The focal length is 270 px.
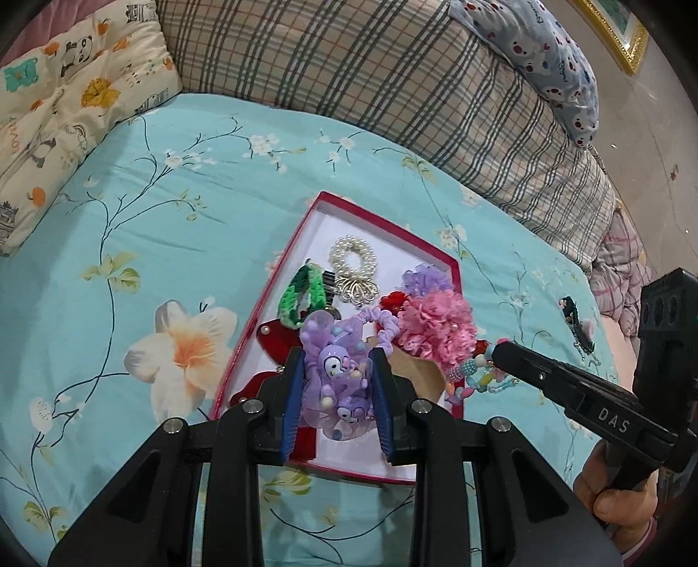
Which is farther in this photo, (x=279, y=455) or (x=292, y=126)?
(x=292, y=126)

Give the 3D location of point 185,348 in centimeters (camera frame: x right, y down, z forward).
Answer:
(-11.9, 5.0, 18.6)

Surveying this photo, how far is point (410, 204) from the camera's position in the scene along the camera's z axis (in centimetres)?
39.0

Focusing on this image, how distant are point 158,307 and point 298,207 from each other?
19.9 cm

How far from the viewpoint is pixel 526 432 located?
245 millimetres

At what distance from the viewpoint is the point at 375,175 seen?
1.254 feet

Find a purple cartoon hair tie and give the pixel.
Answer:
(338, 370)

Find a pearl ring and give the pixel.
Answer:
(353, 255)

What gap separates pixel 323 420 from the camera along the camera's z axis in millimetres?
107

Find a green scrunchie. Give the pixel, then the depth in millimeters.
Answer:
(298, 293), 246 millimeters

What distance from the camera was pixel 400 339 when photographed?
23.3 cm

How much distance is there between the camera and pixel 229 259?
248 mm

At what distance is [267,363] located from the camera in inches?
8.15

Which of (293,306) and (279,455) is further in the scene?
(293,306)

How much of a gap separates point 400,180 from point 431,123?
0.461ft

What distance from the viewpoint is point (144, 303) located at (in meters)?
0.19

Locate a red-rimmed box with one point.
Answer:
(257, 322)

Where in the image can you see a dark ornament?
(576, 316)

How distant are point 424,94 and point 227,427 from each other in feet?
1.65

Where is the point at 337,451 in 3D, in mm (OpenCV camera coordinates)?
(1, 132, 186)

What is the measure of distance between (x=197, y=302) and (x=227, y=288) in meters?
0.03

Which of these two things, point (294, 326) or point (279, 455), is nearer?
point (279, 455)

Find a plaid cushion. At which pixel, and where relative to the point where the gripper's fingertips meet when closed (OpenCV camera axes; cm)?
(349, 70), offset (2.2, -38.5, 20.4)
